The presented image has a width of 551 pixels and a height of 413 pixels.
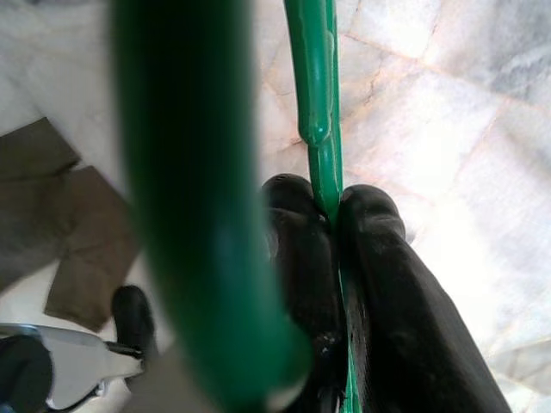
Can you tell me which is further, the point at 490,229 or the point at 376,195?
the point at 490,229

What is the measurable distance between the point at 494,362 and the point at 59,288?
82.4 centimetres

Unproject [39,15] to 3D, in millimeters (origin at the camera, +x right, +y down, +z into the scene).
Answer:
(-469, -374, 694)

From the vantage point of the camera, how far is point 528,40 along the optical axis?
2.045 feet

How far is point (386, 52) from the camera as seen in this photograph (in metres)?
0.64

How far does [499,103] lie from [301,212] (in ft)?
2.29

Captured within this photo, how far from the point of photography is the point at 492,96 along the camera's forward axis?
0.62 meters

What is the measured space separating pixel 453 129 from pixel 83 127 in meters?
0.70

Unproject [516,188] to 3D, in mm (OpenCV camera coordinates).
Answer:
(429, -29, 622)

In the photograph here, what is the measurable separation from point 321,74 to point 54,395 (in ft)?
1.50

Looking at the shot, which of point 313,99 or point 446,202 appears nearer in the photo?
point 313,99

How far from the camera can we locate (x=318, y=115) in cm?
7.5

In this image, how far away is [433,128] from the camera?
631 millimetres

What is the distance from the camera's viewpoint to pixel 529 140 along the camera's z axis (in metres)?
0.62

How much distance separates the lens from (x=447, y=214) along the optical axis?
24.69 inches

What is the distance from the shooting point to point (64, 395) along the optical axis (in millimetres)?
388

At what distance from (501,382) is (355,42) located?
66.3 centimetres

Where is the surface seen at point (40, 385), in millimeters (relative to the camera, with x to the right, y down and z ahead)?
(-241, 186, 359)

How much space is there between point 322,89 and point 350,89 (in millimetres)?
613

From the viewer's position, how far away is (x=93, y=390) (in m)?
0.44

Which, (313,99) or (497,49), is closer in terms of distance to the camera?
(313,99)
